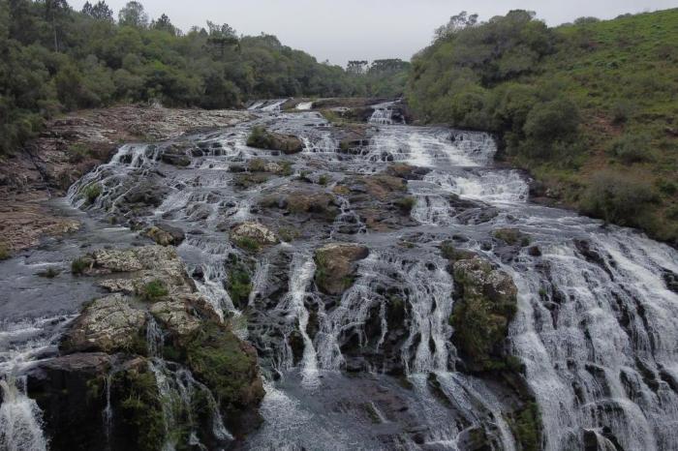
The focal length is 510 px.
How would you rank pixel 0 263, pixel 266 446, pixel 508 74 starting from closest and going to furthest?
1. pixel 266 446
2. pixel 0 263
3. pixel 508 74

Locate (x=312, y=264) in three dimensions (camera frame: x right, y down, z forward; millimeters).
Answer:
(-897, 1322, 17125)

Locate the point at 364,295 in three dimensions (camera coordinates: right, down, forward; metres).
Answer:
(0.79, 2.15, 15.55)

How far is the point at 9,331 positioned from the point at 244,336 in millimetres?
5579

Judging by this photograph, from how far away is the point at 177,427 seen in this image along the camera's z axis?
10.6 m

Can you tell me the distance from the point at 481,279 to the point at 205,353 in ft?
27.9

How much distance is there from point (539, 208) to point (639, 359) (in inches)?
444

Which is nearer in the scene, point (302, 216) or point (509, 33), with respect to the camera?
point (302, 216)

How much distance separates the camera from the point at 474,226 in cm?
2169

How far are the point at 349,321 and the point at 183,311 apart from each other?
4.81 meters

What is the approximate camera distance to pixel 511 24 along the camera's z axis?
48.8 m

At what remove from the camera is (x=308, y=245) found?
18.9m

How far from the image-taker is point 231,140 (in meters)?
32.9

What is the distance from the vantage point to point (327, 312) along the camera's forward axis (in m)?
15.3

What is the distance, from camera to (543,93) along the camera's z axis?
32.9 m

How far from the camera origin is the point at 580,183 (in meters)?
25.8

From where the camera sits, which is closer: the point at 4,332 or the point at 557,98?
the point at 4,332

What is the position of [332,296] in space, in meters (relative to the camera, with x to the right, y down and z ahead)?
(-0.20, 2.21, 15.77)

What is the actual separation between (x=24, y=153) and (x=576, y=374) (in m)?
28.5

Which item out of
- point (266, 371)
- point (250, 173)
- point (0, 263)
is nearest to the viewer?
point (266, 371)

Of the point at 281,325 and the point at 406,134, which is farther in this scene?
the point at 406,134

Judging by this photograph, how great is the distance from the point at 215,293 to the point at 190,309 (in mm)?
2393

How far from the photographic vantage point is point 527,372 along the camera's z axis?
13.9 metres
